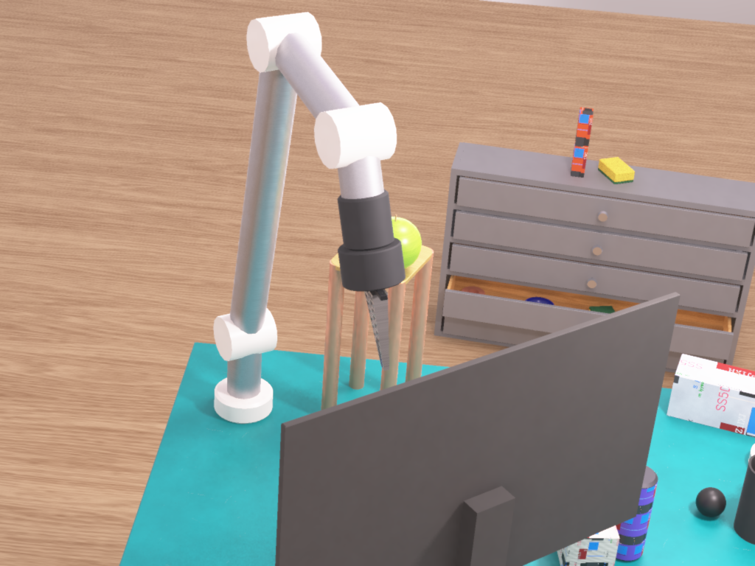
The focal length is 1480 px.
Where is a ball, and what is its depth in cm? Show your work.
Position in the image: (711, 502)
Edge pixels: (696, 502), (725, 502)
Size in pixels = 725 - 696 = 29 px
True size ≈ 4.1 cm
Distance = focal length × true size / size in pixels = 1480 × 4.1 / 29 = 209.2 cm
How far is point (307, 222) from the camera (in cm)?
466.8
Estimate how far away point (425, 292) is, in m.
2.198
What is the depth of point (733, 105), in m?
5.734
